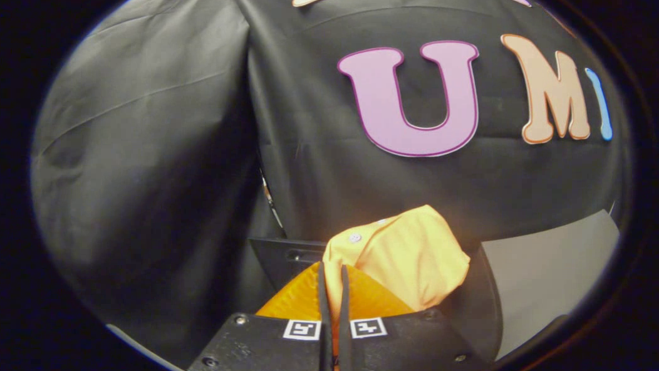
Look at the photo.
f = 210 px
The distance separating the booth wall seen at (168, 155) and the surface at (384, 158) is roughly 0.461 m.
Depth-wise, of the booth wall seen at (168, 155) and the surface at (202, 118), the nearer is the booth wall seen at (168, 155).
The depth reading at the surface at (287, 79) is 0.438 m.
